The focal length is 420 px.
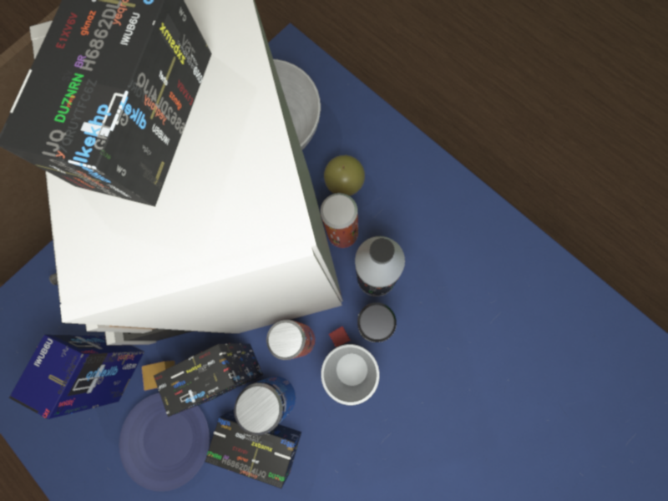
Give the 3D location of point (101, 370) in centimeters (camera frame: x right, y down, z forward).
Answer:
(-33.7, 17.4, 60.6)

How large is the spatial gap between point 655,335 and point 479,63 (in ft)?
3.938

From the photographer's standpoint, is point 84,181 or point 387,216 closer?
point 84,181

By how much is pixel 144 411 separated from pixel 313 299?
0.373 metres

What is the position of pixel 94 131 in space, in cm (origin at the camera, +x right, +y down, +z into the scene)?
(-13.8, -6.9, 24.2)

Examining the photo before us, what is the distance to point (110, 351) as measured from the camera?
2.020ft

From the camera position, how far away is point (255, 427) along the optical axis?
55.3cm

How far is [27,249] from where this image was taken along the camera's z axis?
104.8 cm

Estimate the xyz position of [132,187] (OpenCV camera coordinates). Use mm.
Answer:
(-132, -41, 273)

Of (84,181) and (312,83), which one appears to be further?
(312,83)

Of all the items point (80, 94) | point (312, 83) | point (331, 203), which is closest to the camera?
point (80, 94)

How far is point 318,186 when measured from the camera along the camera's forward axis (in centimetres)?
74.9

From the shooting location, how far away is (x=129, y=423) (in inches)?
26.29

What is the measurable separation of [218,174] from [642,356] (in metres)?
0.700

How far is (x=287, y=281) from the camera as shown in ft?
1.194

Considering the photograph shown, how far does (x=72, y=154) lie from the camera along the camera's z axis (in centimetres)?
24.0

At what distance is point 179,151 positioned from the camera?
0.314 m

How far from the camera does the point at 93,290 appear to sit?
296 mm

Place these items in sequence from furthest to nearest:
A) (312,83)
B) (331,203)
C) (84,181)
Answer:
(312,83), (331,203), (84,181)

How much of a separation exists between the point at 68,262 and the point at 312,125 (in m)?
0.515

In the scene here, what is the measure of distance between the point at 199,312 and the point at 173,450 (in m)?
0.391

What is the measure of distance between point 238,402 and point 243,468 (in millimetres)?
107

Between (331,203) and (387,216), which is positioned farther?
(387,216)
